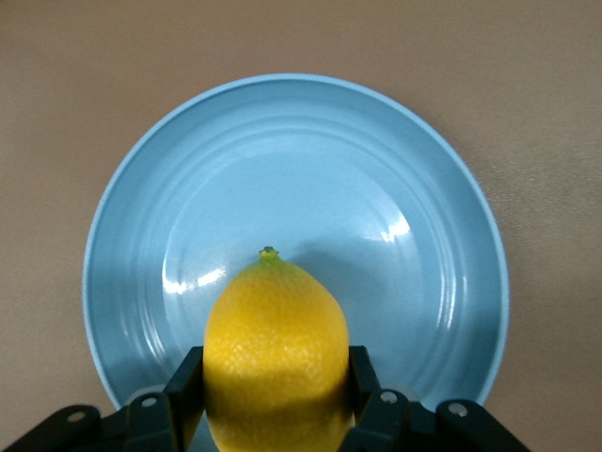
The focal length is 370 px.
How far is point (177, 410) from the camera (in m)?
0.12
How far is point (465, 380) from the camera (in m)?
0.16
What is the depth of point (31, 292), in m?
0.22
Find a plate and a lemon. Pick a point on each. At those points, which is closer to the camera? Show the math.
Plate: at (312, 167), depth ≈ 18.4 cm
Lemon: at (277, 350), depth ≈ 12.3 cm
Comparison: 12.3 < 18.4
Closer: lemon
